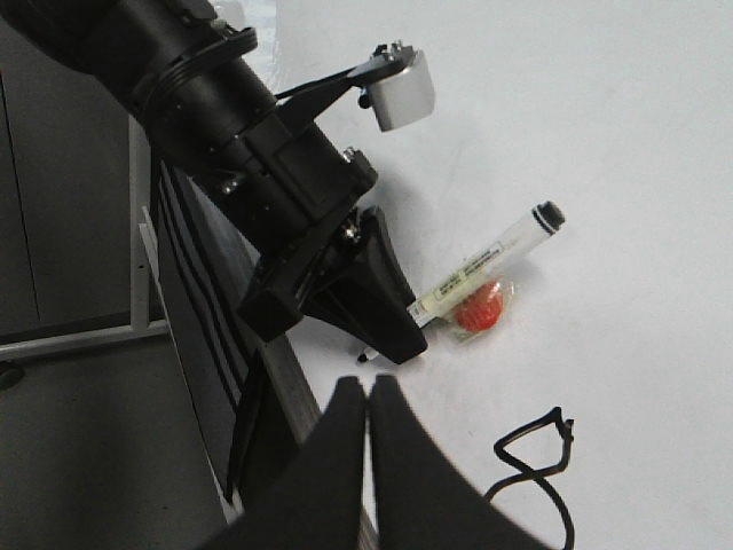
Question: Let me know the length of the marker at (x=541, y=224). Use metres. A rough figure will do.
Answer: around 0.09 m

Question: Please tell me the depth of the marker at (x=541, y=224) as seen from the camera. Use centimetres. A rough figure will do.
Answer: Roughly 27 cm.

